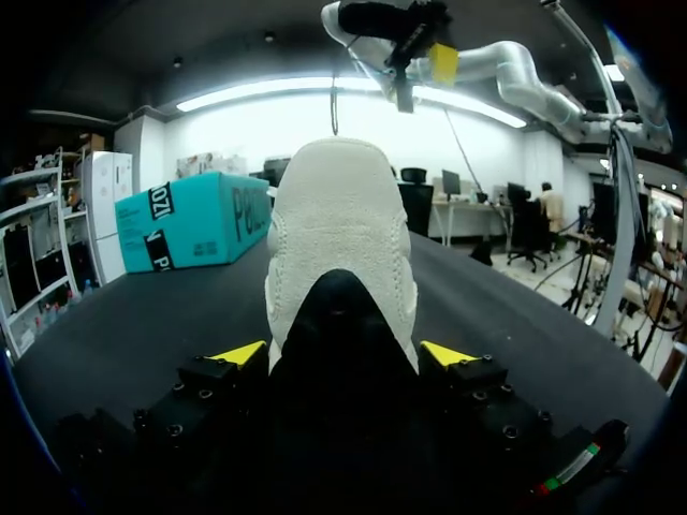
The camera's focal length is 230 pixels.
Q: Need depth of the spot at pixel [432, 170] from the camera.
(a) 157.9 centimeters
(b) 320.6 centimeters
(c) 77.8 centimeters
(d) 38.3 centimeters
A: b
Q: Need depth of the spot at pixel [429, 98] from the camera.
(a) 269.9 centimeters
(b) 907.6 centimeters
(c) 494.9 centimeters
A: a
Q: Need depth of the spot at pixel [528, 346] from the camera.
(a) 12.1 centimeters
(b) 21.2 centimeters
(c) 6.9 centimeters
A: a
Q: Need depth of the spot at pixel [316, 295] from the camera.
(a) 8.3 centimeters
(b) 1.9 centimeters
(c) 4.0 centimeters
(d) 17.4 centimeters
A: a
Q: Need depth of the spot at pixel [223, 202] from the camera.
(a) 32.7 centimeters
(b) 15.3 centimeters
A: a
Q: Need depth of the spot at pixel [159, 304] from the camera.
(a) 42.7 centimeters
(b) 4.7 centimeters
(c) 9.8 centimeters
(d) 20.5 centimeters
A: d
